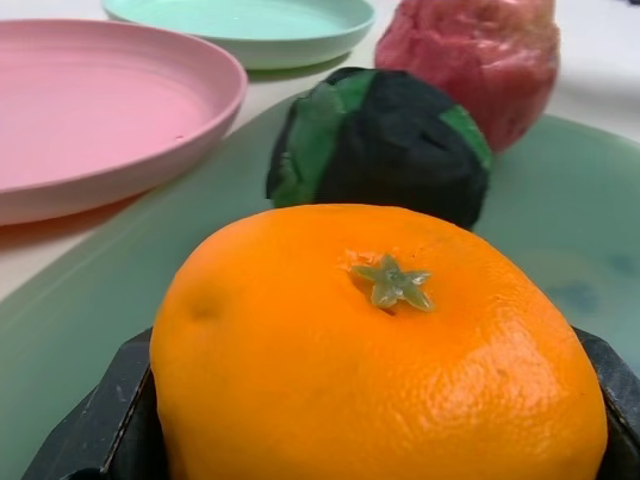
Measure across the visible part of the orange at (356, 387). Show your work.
True size ≈ 6.1 cm
Opposite edges: (156, 387), (598, 387)
Apparent size = 598 - 156 = 442 px
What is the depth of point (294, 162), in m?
0.12
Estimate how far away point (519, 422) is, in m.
0.06
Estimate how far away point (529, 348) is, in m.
0.06
